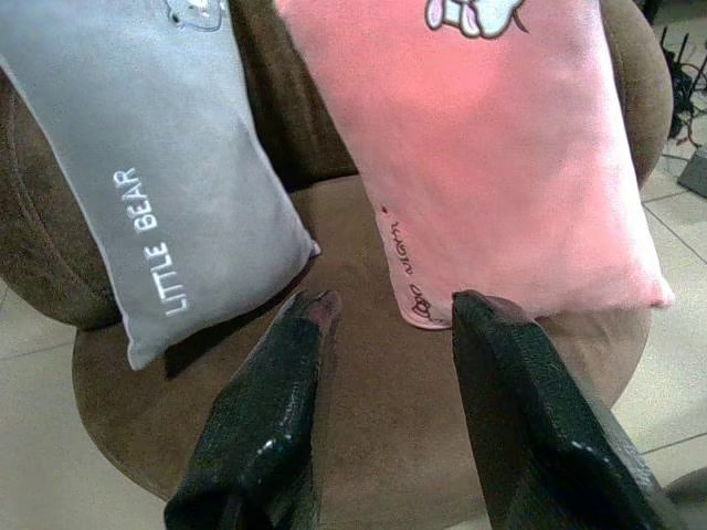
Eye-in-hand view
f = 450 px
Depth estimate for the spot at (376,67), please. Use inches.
14.5 inches
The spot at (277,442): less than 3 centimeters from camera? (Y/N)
N
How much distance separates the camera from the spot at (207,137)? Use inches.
18.0 inches
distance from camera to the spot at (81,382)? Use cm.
54.8 centimeters
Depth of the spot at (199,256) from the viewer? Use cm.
46.1 centimeters
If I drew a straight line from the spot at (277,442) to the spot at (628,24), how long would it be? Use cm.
67.4 centimeters
